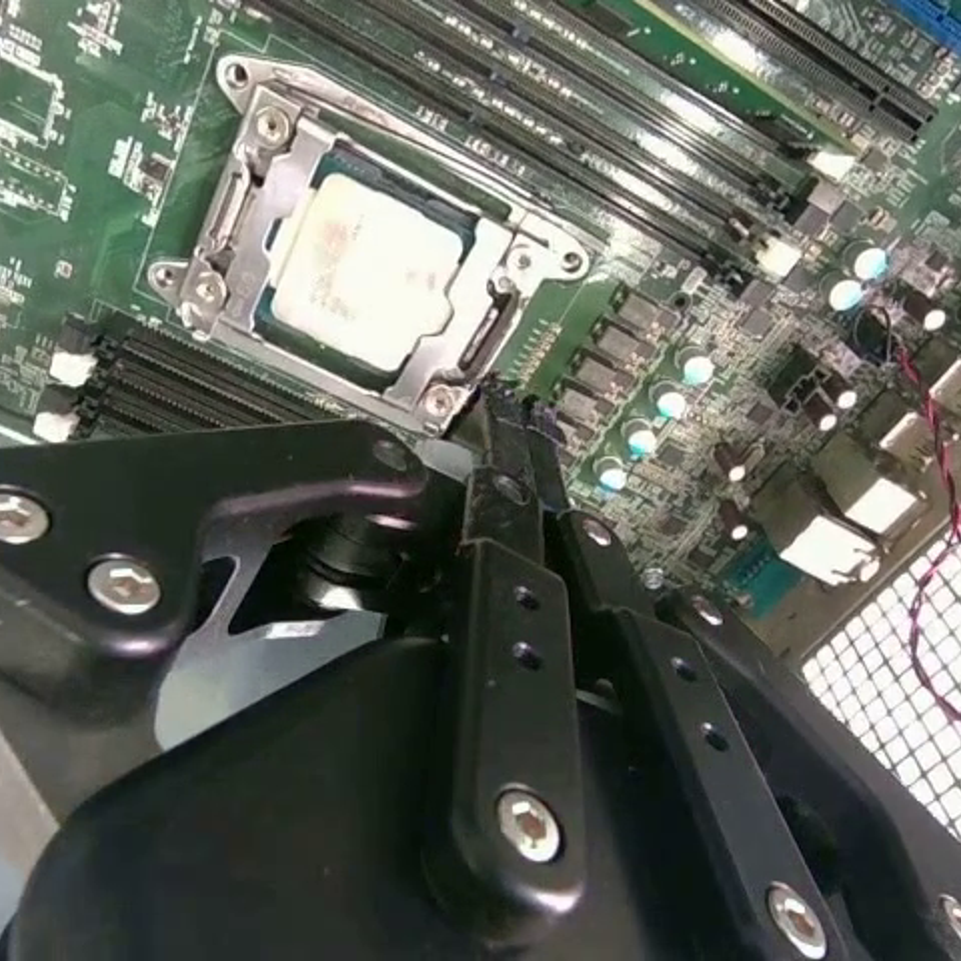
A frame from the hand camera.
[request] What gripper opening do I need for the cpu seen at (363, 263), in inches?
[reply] 1.8 inches
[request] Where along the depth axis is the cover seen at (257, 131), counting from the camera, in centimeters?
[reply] About 18.8 centimeters from the camera.
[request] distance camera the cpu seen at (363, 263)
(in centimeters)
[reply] 20.3 centimeters or so.
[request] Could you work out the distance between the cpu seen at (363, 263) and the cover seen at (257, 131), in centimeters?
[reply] roughly 3.9 centimeters
